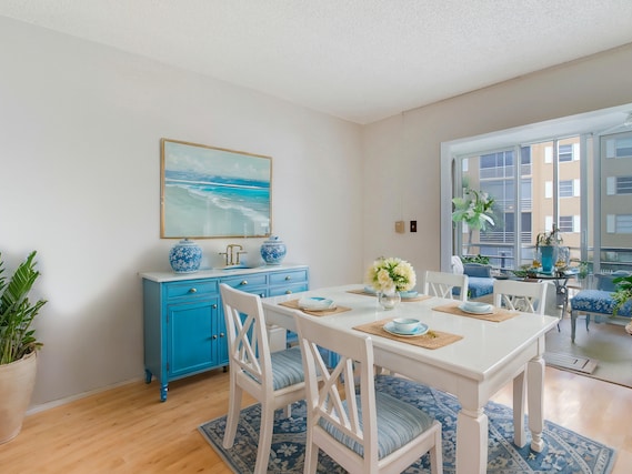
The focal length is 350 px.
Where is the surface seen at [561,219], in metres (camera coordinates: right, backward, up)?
(3.17, -4.59, 0.23)

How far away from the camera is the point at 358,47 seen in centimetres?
258

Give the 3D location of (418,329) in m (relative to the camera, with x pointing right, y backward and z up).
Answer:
(0.45, -1.57, -0.41)

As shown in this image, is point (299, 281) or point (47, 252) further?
point (299, 281)

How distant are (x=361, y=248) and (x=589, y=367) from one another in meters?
2.50

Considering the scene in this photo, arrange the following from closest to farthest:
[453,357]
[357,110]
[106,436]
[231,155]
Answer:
1. [453,357]
2. [106,436]
3. [231,155]
4. [357,110]

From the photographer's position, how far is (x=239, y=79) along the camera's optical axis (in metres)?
3.14

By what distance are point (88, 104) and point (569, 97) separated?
3.68 metres

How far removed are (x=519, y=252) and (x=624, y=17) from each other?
132 inches

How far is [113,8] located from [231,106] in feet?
3.98

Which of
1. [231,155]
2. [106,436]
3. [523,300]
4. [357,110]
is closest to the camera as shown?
[106,436]

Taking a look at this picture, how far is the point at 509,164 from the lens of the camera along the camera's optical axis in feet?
16.8

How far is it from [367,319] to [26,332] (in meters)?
2.16

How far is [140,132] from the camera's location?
2.71m

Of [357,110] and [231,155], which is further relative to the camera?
[357,110]

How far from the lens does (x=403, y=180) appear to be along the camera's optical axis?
407cm

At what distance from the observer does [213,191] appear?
3.09 meters

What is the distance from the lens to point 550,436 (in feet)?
6.70

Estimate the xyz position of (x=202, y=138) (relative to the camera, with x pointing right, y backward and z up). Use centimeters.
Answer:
(-99, -304, 86)

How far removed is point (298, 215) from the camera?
381cm

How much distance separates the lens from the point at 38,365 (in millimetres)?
2315

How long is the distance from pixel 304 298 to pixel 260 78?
2.04m
